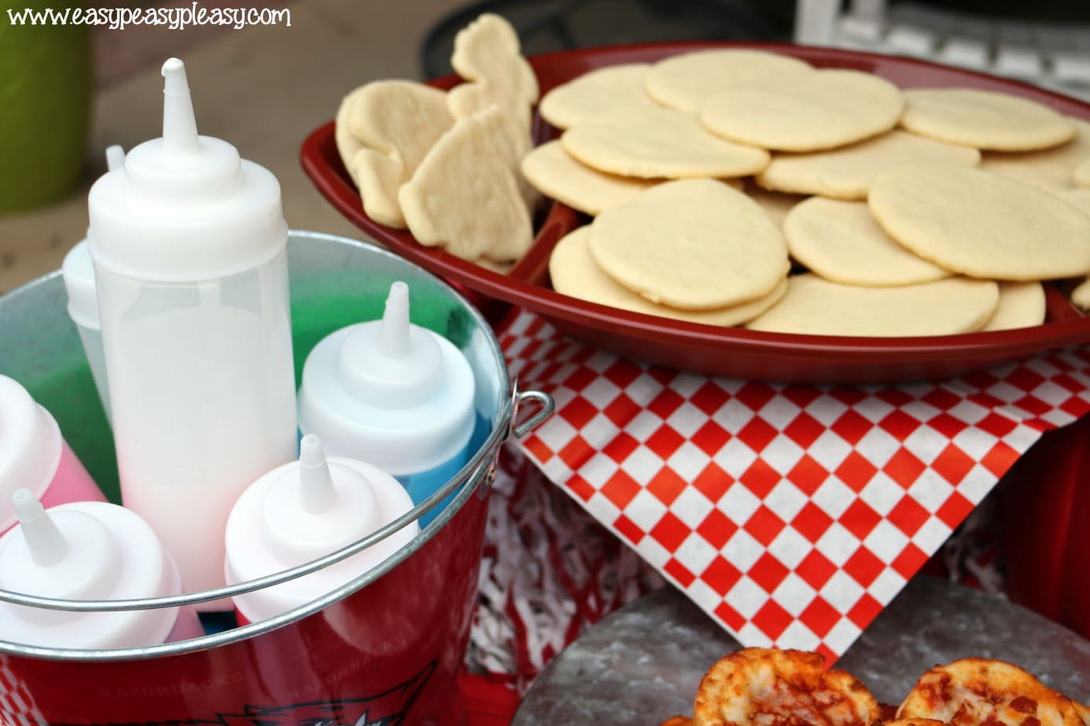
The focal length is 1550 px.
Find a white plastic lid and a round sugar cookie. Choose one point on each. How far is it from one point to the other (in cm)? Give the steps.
White plastic lid: pixel (184, 203), depth ≈ 44.7 cm
Round sugar cookie: pixel (881, 307), depth ≈ 58.7 cm
Gap across the image ≈ 23.3 cm
Depth gap = 58.7 - 44.7 = 14.0 cm
Distance = √(gap across the image² + depth gap²) = √(23.3² + 14.0²) = 27.2 cm
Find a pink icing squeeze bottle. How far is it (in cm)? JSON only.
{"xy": [310, 528], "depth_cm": 46.3}
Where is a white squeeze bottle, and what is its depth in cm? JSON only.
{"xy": [193, 329], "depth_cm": 46.3}
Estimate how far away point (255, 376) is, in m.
0.484
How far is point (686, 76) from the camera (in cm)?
73.7
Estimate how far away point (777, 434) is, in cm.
60.4
